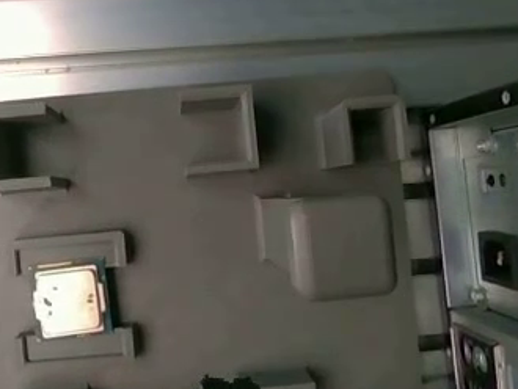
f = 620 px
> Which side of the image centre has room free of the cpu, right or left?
Right.
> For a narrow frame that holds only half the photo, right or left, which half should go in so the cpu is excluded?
Right.
